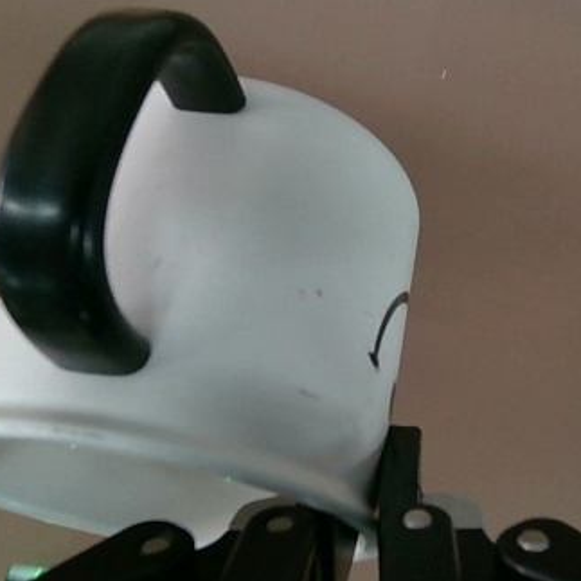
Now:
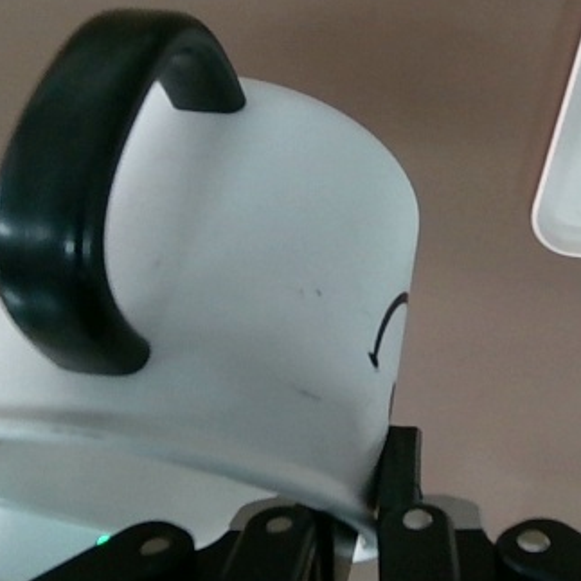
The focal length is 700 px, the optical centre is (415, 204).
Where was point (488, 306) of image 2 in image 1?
[578, 443]
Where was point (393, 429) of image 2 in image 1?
on the gripper
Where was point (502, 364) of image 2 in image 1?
[578, 497]
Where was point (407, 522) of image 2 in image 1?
on the gripper
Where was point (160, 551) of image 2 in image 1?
on the gripper
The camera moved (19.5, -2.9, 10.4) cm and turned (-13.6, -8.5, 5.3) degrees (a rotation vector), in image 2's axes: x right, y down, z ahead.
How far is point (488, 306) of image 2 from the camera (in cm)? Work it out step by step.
Match in image 1: (578, 443)
Lens distortion: small
Without the rotation = (578, 443) rotated by (13.6, 8.5, -5.3) degrees = (696, 255)
Shift in x = 696 - 488 = 208 px
Pixels from centre = 696 - 415 = 281 px
Depth = (focal length * move right - pixels from centre * move ahead) / shift = (700 * 19.5 - 281 * 10.4) / 208 = (13650 - 2922.4) / 208 = 10727.6 / 208 = 51.6 cm
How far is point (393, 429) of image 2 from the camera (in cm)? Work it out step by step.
Match in image 1: it moves with the camera, so can't triangulate
Depth ~ 15.5 cm
